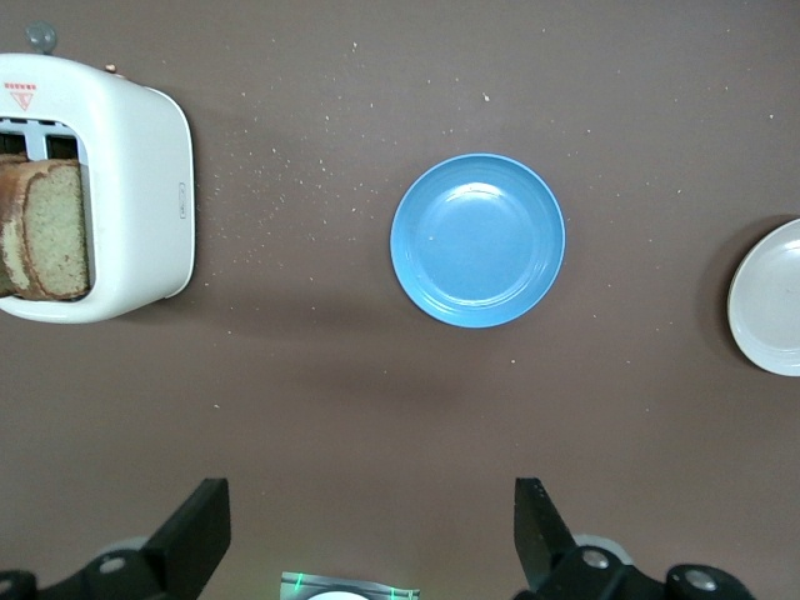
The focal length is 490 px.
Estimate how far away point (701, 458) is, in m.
0.641
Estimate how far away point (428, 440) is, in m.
0.631
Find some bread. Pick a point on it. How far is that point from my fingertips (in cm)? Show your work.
Where the fingertips would meet: at (374, 488), depth ≈ 16.4 cm
Bread: at (43, 234), depth ≈ 35.9 cm
Forward = object depth - fingertip depth = 35.9 - 16.4 = 19.5 cm
Right of the fingertips ≈ -26.1 cm
Down from the fingertips ≈ -11.5 cm
Distance = sqrt(forward^2 + right^2 + down^2) = sqrt(19.5^2 + (-26.1)^2 + (-11.5)^2) = 34.6 cm
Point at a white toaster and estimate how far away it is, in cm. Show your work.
Location: (63, 106)
Edges: (97, 70), (97, 320)
Size in pixels = 320 - 70 = 250 px
Actual size ≈ 21.1 cm
Distance from the camera = focal length * actual size / size in pixels = 490 * 21.1 / 250 = 41.4 cm
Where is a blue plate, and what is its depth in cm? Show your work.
Location: (479, 221)
Edges: (390, 240), (564, 240)
Size in pixels = 564 - 390 = 174 px
Actual size ≈ 19.8 cm
Distance from the camera = focal length * actual size / size in pixels = 490 * 19.8 / 174 = 55.8 cm
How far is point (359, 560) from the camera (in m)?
0.672
